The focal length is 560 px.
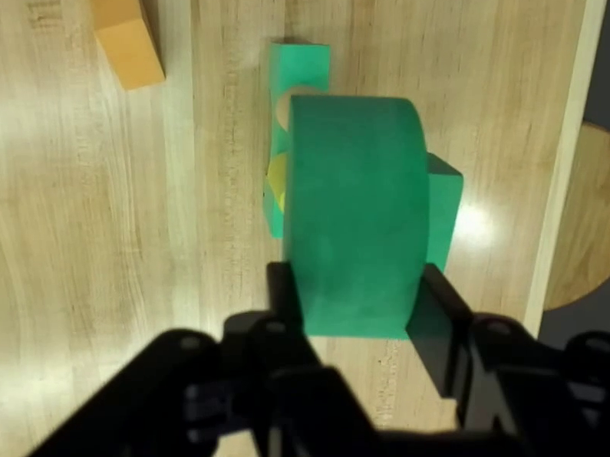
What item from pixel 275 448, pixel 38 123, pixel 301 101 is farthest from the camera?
pixel 38 123

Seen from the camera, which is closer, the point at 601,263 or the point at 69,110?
the point at 69,110

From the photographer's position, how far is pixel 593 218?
101.2cm

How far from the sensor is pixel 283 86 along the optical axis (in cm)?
43.8

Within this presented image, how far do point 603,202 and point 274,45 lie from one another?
76.7cm

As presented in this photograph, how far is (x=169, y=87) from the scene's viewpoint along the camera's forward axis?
0.495 metres

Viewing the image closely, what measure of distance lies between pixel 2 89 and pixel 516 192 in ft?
1.633

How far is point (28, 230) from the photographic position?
51.3 centimetres

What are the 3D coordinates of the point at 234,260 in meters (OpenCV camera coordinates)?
(-0.071, 0.032, 0.559)

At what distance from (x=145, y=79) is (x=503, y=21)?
1.078 ft

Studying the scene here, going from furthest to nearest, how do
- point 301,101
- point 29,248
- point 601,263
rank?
point 601,263, point 29,248, point 301,101

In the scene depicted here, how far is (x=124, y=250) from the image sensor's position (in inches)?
21.05

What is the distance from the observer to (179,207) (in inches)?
20.92

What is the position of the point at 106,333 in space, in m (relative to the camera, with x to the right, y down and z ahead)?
(-0.204, 0.107, 0.559)

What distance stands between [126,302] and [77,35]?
25.4 centimetres

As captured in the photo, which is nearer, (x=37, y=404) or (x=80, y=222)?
(x=80, y=222)

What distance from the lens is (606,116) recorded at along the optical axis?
3.458 ft

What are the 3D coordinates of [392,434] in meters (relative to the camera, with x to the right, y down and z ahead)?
(0.015, 0.035, 0.097)

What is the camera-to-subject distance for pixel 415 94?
541mm

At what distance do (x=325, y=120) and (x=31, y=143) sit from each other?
0.408 m

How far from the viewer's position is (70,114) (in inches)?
19.19

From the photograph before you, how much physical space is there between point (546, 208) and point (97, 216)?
17.80 inches

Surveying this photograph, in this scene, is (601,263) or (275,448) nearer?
(275,448)
